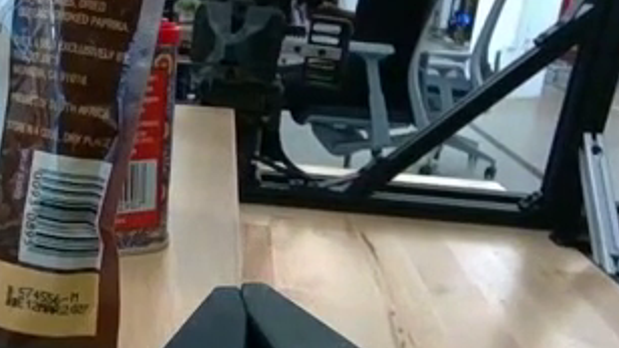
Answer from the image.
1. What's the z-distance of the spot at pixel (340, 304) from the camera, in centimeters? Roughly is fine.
58 cm
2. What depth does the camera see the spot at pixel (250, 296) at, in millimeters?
99 mm
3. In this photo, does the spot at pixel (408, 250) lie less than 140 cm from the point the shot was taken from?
yes
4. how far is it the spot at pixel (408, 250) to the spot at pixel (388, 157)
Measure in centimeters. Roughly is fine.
13 cm
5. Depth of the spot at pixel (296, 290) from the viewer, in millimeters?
592 mm
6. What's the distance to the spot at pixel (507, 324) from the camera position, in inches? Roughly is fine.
23 in
